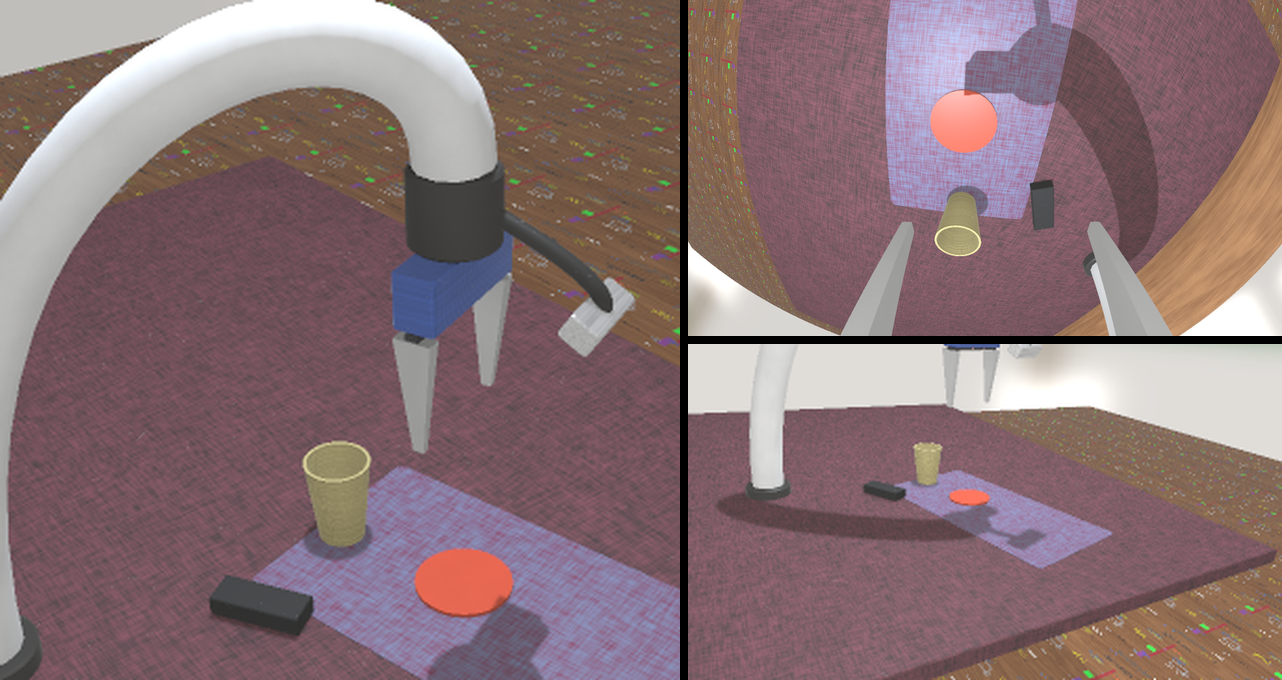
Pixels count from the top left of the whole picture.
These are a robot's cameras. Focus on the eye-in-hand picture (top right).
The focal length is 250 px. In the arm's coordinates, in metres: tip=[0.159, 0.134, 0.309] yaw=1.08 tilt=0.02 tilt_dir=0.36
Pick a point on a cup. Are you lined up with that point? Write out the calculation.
Cup: pixel (959, 217)
Going straight down, the gripper lands at: (992, 111)
Error right in the image ≈ -0.045 m
Error up in the image ≈ -0.128 m
Image right, in the arm's axes = (cos(yaw), sin(yaw)) = (cos(1.08), sin(1.08)) = (0.471, 0.882)
Image up, in the arm's axes = (-sin(yaw), cos(yaw)) = (-0.882, 0.471)
Move = error right × image right + error up × image up = -0.045 × (0.471, 0.882) + (-0.128) × (-0.882, 0.471) = (0.092, -0.100) m
Target = tip + move = (0.159, 0.134) + (0.092, -0.100) = (0.251, 0.034) m
Length of the move = √(0.092² + (-0.100)²) = 0.136 m
Lined up (within 0.02 m)? 0.136 ≥ 0.02, so no
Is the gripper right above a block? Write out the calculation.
Block: pixel (1042, 204)
Going straight down, the gripper lands at: (992, 111)
Error right in the image ≈ 0.082 m
Error up in the image ≈ -0.148 m
Image right, in the arm's axes = (cos(yaw), sin(yaw)) = (cos(1.08), sin(1.08)) = (0.471, 0.882)
Image up, in the arm's axes = (-sin(yaw), cos(yaw)) = (-0.882, 0.471)
Move = error right × image right + error up × image up = 0.082 × (0.471, 0.882) + (-0.148) × (-0.882, 0.471) = (0.169, 0.003) m
Target = tip + move = (0.159, 0.134) + (0.169, 0.003) = (0.328, 0.137) m
Length of the move = √(0.169² + 0.003²) = 0.169 m
Lined up (within 0.02 m)? 0.169 ≥ 0.02, so no
